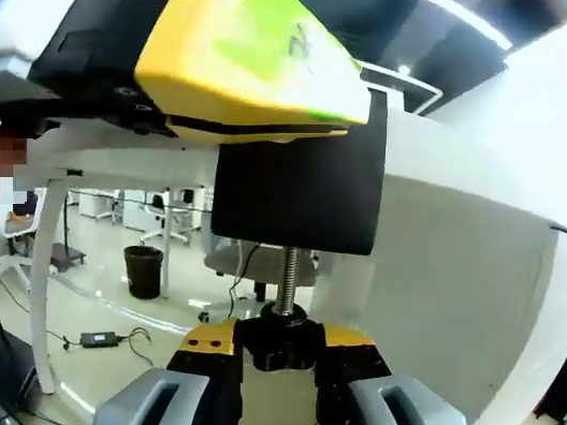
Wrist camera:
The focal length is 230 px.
If you stretched a string from pixel (267, 225) straight to pixel (292, 327), how long would it be? The distance of pixel (267, 225) from pixel (292, 327) is about 0.051 metres.
how about pixel (267, 225), is it farther than 0.1 metres from the camera
(Y/N) N.
Depth comparison between pixel (292, 64) and pixel (292, 327): which is farther? Of pixel (292, 64) and pixel (292, 327), the more remote from the camera is pixel (292, 327).
Ranking pixel (248, 363) and pixel (396, 391) by distance from the camera, which comes out farther? Of pixel (248, 363) and pixel (396, 391), the more distant from the viewpoint is pixel (248, 363).
Range to pixel (416, 121)? The depth of pixel (416, 121) is 0.063 metres.
What's the camera's distance to pixel (257, 174)? Relative to the camera, pixel (257, 174) sits at a depth of 0.063 metres.
Determine the distance from pixel (416, 121) to pixel (248, 363). Pixel (248, 363) lies at a distance from pixel (416, 121) of about 1.036 metres.
